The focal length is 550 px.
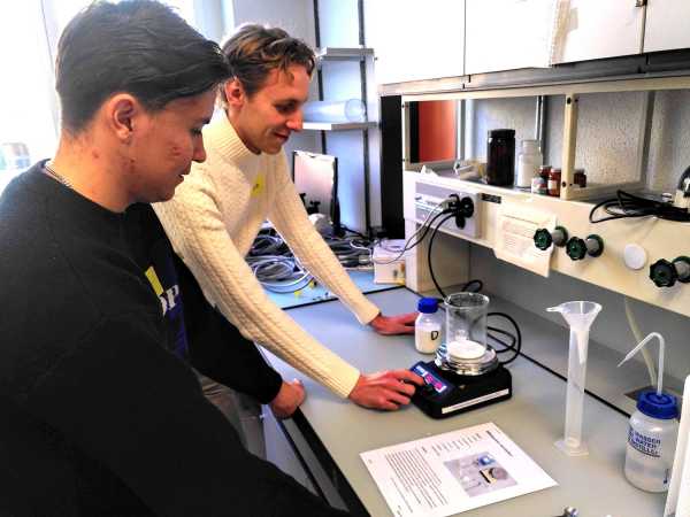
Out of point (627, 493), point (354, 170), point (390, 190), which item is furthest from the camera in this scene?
point (354, 170)

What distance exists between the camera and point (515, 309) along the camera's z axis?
5.41 ft

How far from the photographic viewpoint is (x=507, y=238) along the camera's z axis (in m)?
1.33

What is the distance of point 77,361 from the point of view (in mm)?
618

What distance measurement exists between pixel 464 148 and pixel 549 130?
387mm

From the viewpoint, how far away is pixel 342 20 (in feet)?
8.61

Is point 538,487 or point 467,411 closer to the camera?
point 538,487

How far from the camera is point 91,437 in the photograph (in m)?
0.65

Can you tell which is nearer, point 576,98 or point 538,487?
point 538,487

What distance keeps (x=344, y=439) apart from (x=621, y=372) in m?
0.68

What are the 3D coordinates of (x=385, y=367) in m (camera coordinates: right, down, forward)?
(0.10, 0.26, 1.34)

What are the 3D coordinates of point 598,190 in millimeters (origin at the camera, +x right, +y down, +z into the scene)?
(531, -143, 1158)

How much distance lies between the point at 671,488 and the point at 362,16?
2.16 m

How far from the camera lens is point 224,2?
304cm

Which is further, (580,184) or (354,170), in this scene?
(354,170)

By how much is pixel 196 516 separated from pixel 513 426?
64cm

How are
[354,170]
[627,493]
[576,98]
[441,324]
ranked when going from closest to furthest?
[627,493] < [576,98] < [441,324] < [354,170]

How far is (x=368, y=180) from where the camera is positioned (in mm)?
2582

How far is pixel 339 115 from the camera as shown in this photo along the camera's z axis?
2447 millimetres

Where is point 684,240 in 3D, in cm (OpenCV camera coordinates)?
(57, -3, 92)

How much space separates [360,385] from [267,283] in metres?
0.94

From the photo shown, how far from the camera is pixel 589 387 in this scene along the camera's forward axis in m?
1.22

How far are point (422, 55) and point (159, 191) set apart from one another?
87 centimetres
